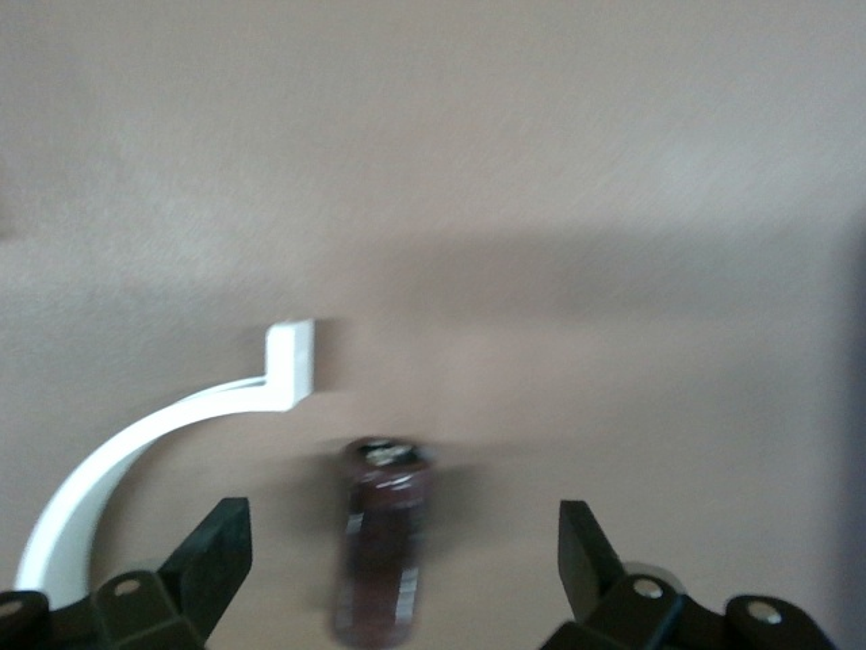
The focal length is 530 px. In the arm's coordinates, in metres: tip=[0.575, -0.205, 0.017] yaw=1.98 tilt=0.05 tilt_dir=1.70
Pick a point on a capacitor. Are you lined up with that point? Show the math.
Capacitor: at (384, 543)
Where the gripper would land: (404, 529)
Error right in the image ~ -0.006 m
Error up in the image ~ -0.001 m
Image right, in the arm's axes = (cos(yaw), sin(yaw)) = (cos(1.98), sin(1.98)) = (-0.398, 0.917)
Image up, in the arm's axes = (-sin(yaw), cos(yaw)) = (-0.917, -0.398)
Move = error right * image right + error up * image up = -0.006 * (-0.398, 0.917) + (-0.001) * (-0.917, -0.398) = (0.003, -0.005) m
Target = tip + move = (0.575, -0.205) + (0.003, -0.005) = (0.578, -0.210) m
Length of the move = sqrt(0.003**2 + (-0.005)**2) = 0.006 m
Lined up (within 0.02 m)? 0.006 < 0.02, so yes
